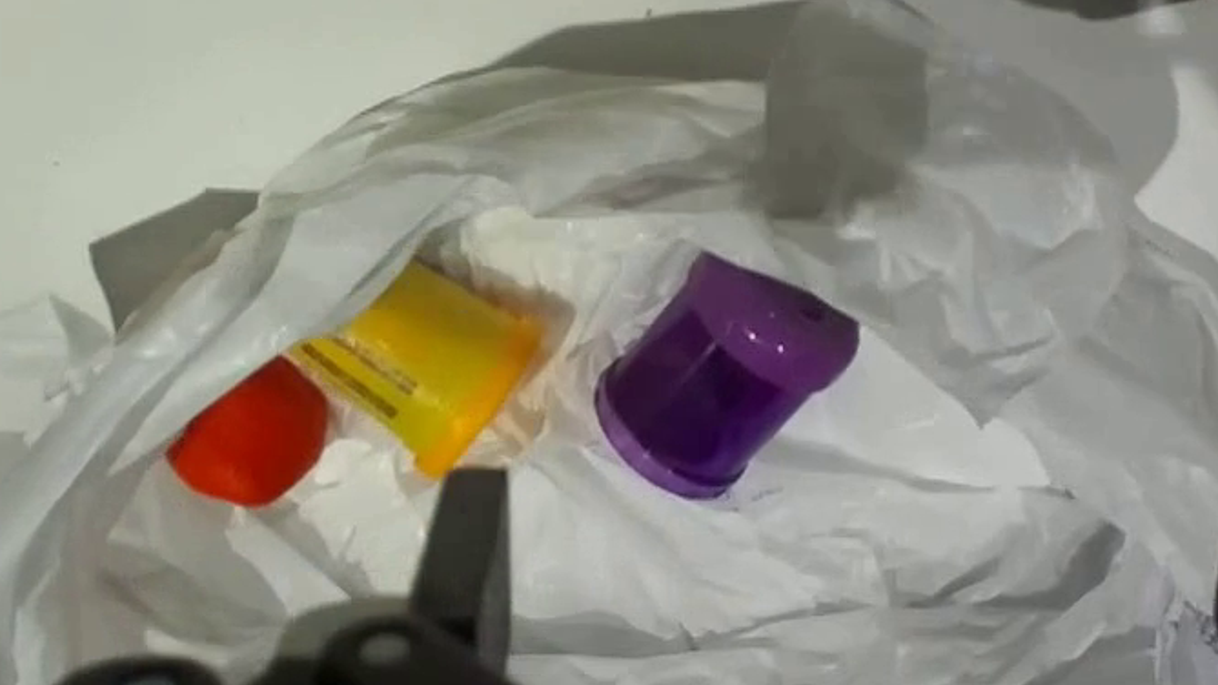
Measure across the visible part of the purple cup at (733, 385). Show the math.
True size ≈ 4.3 cm
Opposite edges: (652, 320), (784, 427)
Size in pixels = √((784 - 652)² + (427 - 320)²) = 170 px
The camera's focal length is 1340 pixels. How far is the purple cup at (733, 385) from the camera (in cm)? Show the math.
Distance = focal length · true size / size in pixels = 1340 · 4.3 / 170 = 33.9 cm
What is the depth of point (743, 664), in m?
0.42
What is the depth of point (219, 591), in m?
0.41
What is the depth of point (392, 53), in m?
0.33
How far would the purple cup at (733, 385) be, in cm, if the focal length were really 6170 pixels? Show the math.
Distance = focal length · true size / size in pixels = 6170 · 4.3 / 170 = 156.1 cm
